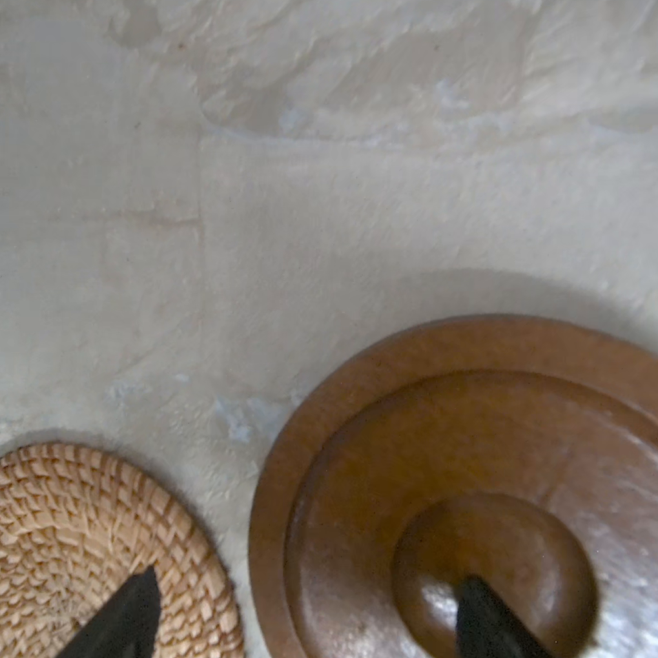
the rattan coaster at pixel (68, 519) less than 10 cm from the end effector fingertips Yep.
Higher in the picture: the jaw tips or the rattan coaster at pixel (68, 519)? The rattan coaster at pixel (68, 519).
